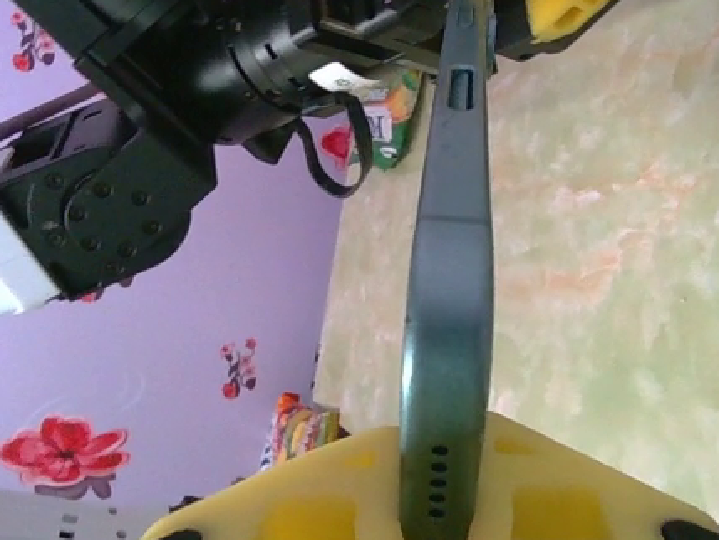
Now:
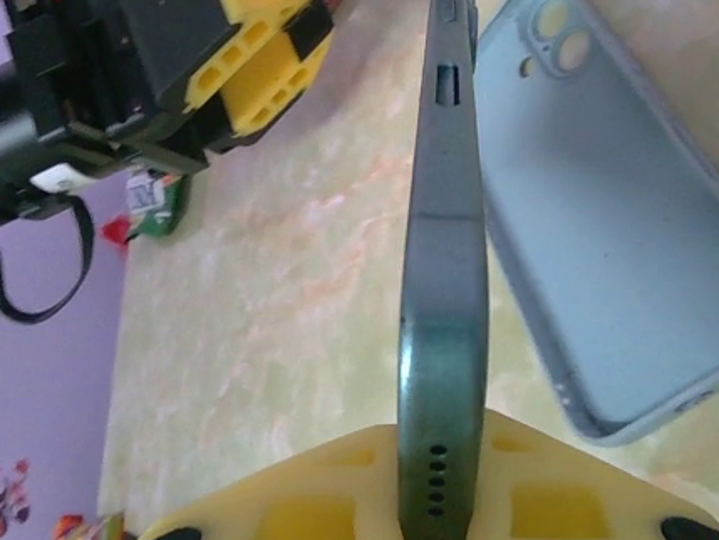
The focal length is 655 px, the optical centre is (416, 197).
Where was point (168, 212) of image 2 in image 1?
[394, 148]
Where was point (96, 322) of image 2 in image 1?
[313, 227]
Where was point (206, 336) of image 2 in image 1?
hidden
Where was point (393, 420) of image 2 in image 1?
[639, 441]
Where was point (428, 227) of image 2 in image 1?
moved
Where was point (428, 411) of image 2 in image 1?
on the gripper
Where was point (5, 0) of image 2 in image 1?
moved
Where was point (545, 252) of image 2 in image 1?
out of view
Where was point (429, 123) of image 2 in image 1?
moved
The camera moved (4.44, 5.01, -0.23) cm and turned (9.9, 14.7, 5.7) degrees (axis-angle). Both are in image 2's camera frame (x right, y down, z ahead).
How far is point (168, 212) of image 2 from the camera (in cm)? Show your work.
In image 1: (394, 148)
Lens distortion: small
Without the rotation = (394, 148) rotated by (-9.9, -14.7, -5.7) degrees = (221, 274)
Shift in y = 274 − 212 = 62 px
Pixels from centre = 274 − 197 = 77 px
Depth = (focal length × move down − pixels from centre × move ahead) ÷ shift = (655 × 5.01 − 77 × (-0.23)) ÷ 62 = (3281.55 − (-17.71)) ÷ 62 = 3299.26 ÷ 62 = 53.2 cm
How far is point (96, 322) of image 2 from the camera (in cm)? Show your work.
In image 1: (313, 227)
Lens distortion: small
Without the rotation = (313, 227) rotated by (-9.9, -14.7, -5.7) degrees = (134, 370)
Shift in y = 370 − 322 = 48 px
Pixels from centre = 370 − 197 = 173 px
Depth = (focal length × move down − pixels from centre × move ahead) ÷ shift = (655 × 5.01 − 173 × (-0.23)) ÷ 48 = (3281.55 − (-39.79)) ÷ 48 = 3321.34 ÷ 48 = 69.2 cm
